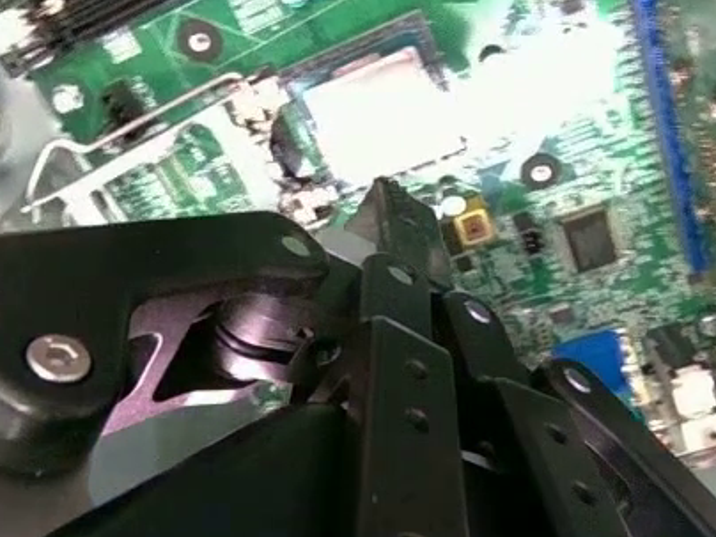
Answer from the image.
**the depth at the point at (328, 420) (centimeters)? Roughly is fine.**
Around 9cm.

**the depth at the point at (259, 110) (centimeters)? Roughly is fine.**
Around 20cm.

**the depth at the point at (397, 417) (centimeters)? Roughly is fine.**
Around 8cm.

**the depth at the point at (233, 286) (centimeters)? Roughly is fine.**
Around 10cm.

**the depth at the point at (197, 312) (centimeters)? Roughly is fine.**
Around 10cm.

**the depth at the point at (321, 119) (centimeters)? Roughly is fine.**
Around 20cm.

